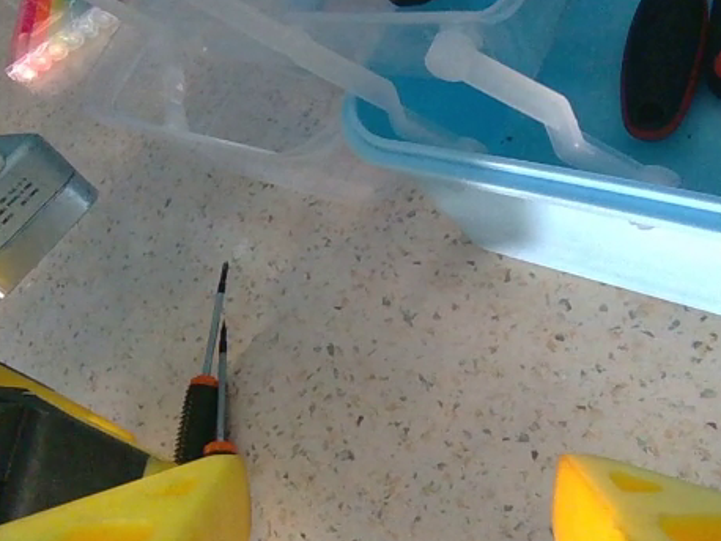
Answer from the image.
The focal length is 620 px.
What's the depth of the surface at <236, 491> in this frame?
8.9 centimetres
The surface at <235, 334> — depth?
25.2 centimetres
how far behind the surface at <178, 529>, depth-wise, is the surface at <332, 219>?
17.9 centimetres
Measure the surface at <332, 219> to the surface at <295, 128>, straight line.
5.9 centimetres
